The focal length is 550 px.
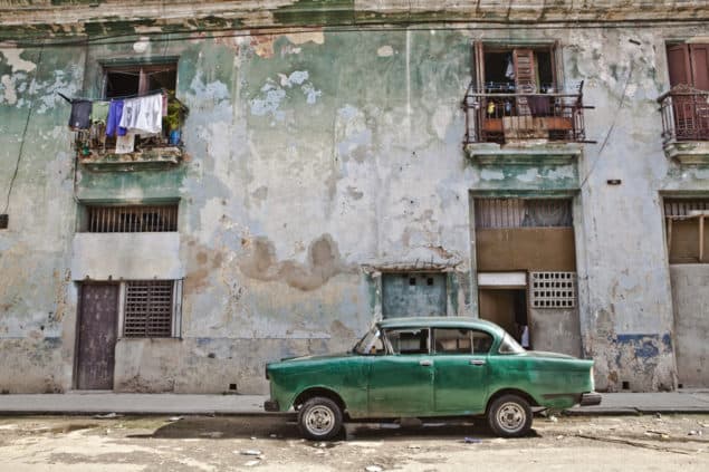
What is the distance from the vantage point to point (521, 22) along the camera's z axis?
38.1 feet

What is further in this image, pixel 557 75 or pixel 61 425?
pixel 557 75

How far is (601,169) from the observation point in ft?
36.5

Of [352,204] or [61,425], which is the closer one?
[61,425]

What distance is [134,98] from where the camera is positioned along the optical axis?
449 inches

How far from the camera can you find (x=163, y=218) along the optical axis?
1175 cm

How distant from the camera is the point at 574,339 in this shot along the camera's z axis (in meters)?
11.0

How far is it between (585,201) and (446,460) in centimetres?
707

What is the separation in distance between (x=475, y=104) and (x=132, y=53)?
751 cm

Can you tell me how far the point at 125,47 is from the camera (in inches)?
473

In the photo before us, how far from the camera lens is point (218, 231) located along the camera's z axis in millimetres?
11258

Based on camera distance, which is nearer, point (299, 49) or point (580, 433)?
point (580, 433)

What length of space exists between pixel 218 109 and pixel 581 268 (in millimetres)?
8209

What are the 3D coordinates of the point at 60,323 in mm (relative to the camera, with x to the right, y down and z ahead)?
(-6013, 1783, 11195)

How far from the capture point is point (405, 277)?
11.1 metres

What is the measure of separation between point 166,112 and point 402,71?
502cm

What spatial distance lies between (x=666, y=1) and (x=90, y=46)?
484 inches

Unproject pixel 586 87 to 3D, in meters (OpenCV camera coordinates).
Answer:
(4.83, -3.09, 11.37)

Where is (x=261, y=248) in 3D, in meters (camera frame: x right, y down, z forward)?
(-1.89, 0.25, 11.15)

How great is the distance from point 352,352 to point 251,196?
203 inches

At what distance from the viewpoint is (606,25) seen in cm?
1155
